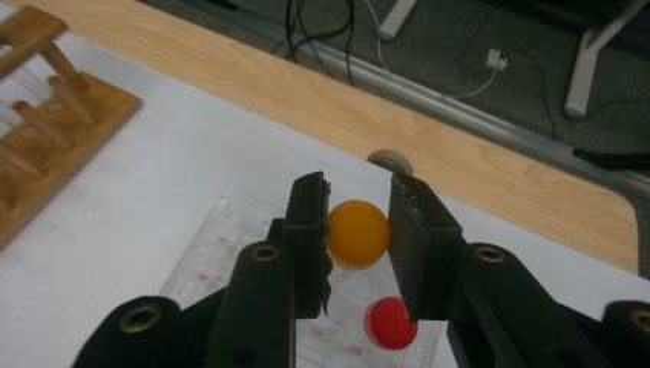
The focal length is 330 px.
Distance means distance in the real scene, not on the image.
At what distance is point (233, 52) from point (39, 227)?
0.863ft

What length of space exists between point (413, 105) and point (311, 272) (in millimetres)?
1174

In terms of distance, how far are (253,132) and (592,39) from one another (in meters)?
1.594

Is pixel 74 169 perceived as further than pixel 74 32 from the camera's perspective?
No

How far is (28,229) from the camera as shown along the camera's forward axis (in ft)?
0.877

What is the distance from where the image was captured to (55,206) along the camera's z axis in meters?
0.277

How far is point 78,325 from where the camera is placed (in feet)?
0.784

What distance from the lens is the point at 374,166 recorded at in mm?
318

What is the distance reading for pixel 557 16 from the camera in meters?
1.451

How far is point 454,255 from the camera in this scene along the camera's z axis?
73mm

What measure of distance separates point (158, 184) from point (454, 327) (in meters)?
0.283

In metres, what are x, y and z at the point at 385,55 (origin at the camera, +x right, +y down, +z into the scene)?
(0.233, -0.486, 1.268)

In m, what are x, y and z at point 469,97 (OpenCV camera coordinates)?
(0.526, -0.311, 1.201)

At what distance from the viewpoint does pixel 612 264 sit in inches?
12.22

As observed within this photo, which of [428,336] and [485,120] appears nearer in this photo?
[428,336]

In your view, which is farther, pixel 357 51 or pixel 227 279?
pixel 357 51

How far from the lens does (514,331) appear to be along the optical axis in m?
0.050

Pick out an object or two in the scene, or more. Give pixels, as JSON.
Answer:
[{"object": "orange-capped clear tube", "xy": [357, 233]}]
